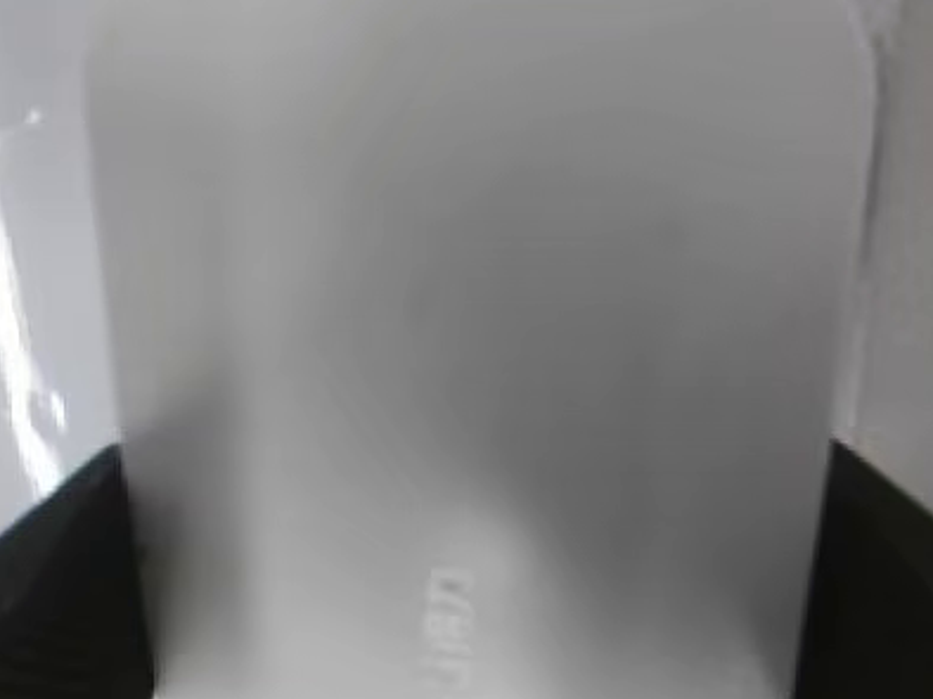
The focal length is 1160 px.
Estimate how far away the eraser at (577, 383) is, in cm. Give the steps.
Real size ≈ 6.1 cm
Endpoints: (117, 383), (832, 383)
Apparent size = 832 - 117 = 715 px
Distance from the camera = focal length · real size / apparent size = 1160 · 6.1 / 715 = 9.9 cm
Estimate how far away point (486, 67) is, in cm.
9.1
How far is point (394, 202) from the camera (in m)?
0.096
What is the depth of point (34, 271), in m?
0.149
